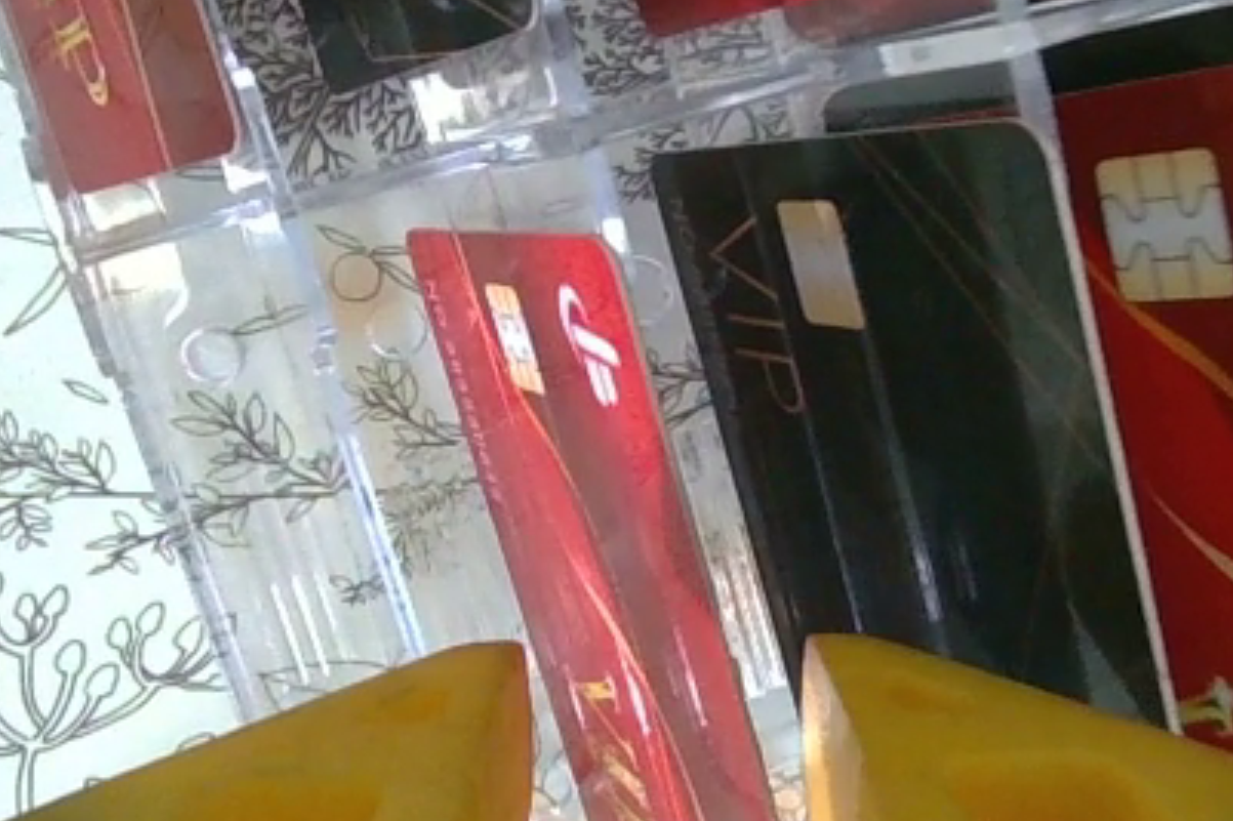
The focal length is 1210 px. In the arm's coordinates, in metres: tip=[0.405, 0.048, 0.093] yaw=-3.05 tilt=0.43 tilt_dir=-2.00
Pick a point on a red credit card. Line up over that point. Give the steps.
Red credit card: pixel (533, 324)
Going straight down, the gripper lands at: (627, 620)
Error right in the picture ≈ -0.008 m
Error up in the picture ≈ 0.027 m
Picture right, in the arm's axes = (cos(yaw), sin(yaw)) = (cos(-3.05), sin(-3.05)) = (-0.996, -0.091)
Picture up, in the arm's axes = (-sin(yaw), cos(yaw)) = (0.091, -0.996)
Move = error right × picture right + error up × picture up = -0.008 × (-0.996, -0.091) + 0.027 × (0.091, -0.996) = (0.010, -0.026) m
New position = tip + move = (0.405, 0.048) + (0.010, -0.026) = (0.415, 0.022) m
Length of the move = √(0.010² + (-0.026)²) = 0.028 m
Lined up before moving (within 0.02 m)? 0.028 ≥ 0.02, so no
